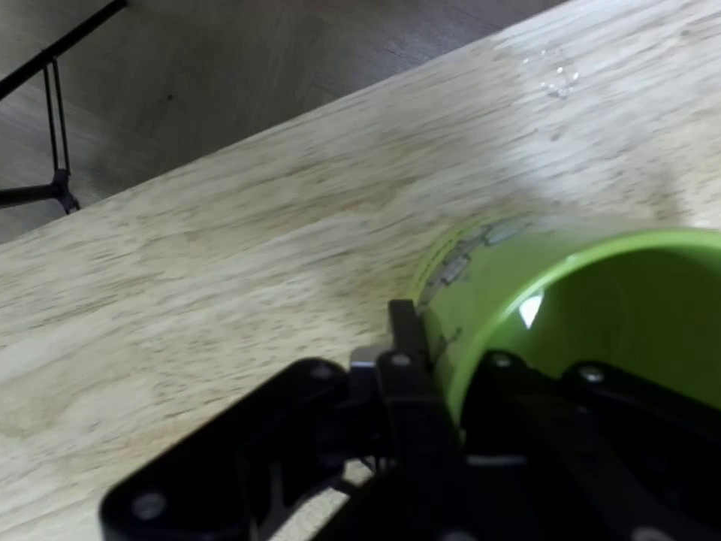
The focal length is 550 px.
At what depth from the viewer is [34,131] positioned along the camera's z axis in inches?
32.91

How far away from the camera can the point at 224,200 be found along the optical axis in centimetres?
19.9

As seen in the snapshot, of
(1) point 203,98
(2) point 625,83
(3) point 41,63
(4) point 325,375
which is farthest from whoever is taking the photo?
(1) point 203,98

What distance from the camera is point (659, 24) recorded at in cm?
19.1

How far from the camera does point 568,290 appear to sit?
0.657 feet

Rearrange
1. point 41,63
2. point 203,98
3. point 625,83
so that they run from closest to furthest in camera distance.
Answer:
1. point 625,83
2. point 41,63
3. point 203,98

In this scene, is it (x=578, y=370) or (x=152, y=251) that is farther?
(x=152, y=251)

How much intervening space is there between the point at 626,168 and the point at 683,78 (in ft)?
0.111

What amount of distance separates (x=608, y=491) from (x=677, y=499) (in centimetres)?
3.8

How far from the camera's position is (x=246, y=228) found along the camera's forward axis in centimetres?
20.1

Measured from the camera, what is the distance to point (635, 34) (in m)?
0.192

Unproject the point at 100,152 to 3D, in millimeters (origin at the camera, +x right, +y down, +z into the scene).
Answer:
(-412, -186, 847)

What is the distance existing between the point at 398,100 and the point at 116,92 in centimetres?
77.7

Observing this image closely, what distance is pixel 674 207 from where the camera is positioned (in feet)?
0.669

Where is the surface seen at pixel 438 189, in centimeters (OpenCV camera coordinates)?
(2.8, -2.9, 20.1)

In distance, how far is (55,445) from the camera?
0.217 metres

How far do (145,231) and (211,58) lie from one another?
0.709 m

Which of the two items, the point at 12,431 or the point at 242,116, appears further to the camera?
the point at 242,116

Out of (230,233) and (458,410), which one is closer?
(458,410)

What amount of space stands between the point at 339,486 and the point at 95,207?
0.469 feet

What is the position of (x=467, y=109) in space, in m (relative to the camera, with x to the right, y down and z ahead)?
(0.037, -0.056, 0.195)

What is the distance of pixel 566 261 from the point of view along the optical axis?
0.119m

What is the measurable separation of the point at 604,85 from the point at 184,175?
0.150 m
